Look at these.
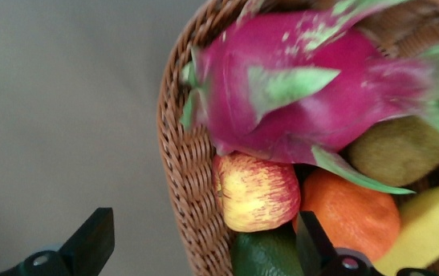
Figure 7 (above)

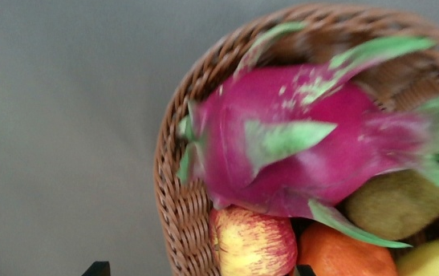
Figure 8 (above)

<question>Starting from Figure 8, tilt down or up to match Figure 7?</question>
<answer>down</answer>
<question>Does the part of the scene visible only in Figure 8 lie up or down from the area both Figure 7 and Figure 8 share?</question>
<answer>up</answer>
